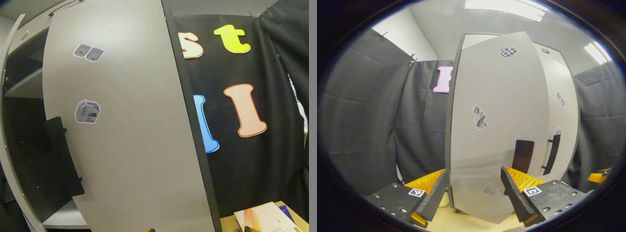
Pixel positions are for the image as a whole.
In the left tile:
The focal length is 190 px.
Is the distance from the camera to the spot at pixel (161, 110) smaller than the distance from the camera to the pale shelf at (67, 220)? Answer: yes
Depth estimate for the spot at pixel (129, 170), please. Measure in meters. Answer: approximately 0.286 m
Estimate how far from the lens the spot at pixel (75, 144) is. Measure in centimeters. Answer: approximately 28.9 cm
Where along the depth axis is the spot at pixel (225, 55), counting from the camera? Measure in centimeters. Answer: approximately 88.8 cm
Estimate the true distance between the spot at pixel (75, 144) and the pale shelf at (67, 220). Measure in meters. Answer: approximately 0.302 m
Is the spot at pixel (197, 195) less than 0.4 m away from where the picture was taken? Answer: yes
